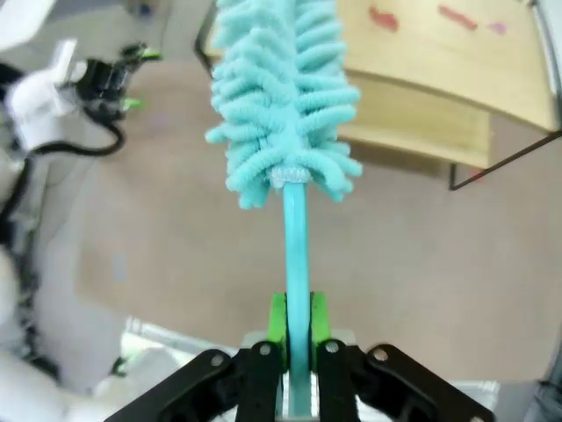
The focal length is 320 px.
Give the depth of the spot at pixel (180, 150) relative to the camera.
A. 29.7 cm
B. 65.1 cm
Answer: B. 65.1 cm
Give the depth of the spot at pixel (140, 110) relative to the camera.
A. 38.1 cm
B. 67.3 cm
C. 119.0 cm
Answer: B. 67.3 cm
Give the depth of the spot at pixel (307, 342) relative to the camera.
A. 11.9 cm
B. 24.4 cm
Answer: A. 11.9 cm
